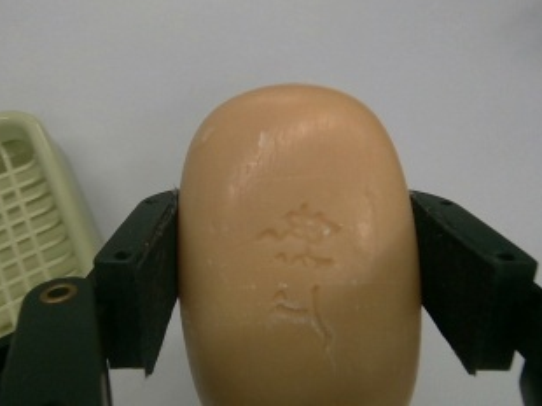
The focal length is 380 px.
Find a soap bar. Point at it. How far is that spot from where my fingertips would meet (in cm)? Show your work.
Where the fingertips would meet: at (286, 221), depth ≈ 11.4 cm
Soap bar: at (301, 289), depth ≈ 7.4 cm
Forward = object depth − fingertip depth = 7.4 − 11.4 = -4.0 cm
Right of the fingertips ≈ 0.0 cm
Down from the fingertips ≈ 1.1 cm
Straight-line distance = √(forward² + right² + down²) = √((-4.0)² + 0.0² + 1.1²) = 4.1 cm
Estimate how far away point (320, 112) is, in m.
0.083
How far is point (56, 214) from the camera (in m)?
0.185
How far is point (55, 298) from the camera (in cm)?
6.5
